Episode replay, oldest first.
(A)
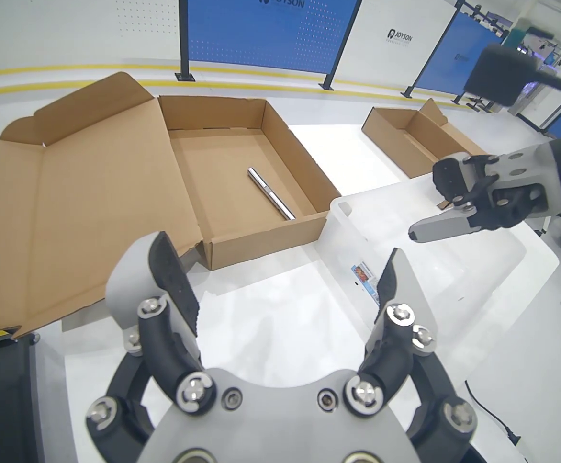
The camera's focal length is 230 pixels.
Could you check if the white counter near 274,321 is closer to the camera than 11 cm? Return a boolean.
False

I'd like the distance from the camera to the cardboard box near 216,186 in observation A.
38.7 cm

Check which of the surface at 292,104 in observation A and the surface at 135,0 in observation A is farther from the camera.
The surface at 292,104 in observation A

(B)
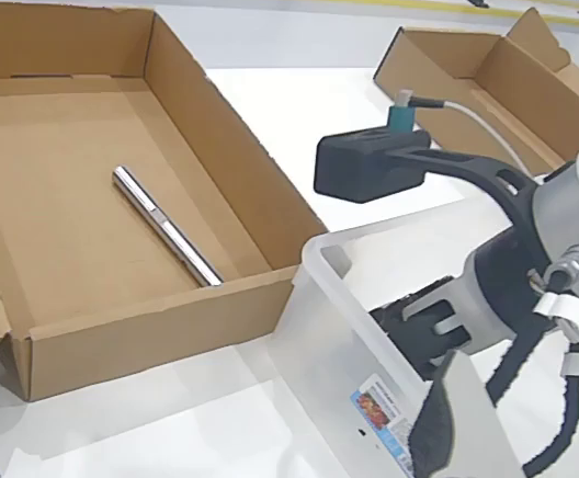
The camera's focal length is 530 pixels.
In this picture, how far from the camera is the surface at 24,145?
40.9 cm

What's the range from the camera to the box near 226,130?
44.0 cm

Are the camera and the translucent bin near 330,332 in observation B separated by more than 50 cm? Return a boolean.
False

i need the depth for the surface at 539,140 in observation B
79.3 cm

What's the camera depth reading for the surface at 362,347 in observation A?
28.2 cm

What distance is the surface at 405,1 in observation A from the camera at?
208.2 cm

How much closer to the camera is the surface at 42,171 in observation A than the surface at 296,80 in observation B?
35.8 cm

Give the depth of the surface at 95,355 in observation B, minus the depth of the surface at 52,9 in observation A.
-90.7 cm

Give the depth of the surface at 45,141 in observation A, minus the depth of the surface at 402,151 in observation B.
4.9 cm

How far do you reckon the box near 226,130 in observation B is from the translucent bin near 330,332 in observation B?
21.4 cm

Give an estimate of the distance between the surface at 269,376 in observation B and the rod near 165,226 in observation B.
13.2 cm

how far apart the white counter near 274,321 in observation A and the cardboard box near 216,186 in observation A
23.9 cm

